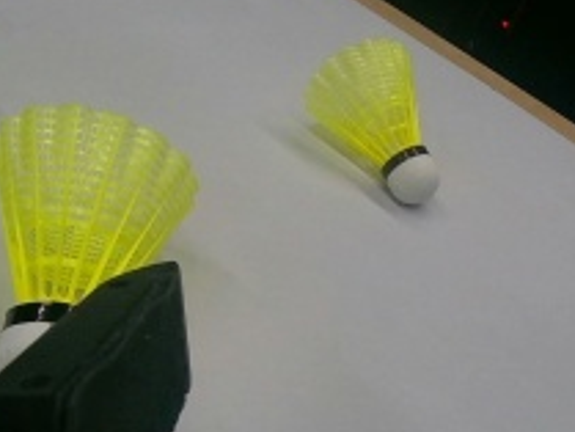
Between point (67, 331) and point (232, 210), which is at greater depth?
Between point (67, 331) and point (232, 210), the greater distance from the camera belongs to point (232, 210).
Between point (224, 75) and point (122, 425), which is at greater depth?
Between point (224, 75) and point (122, 425), the greater distance from the camera belongs to point (224, 75).
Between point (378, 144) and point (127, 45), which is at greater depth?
Between point (378, 144) and point (127, 45), the greater distance from the camera belongs to point (127, 45).
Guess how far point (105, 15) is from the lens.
Looking through the camera, point (105, 15) is about 38.0 centimeters away.
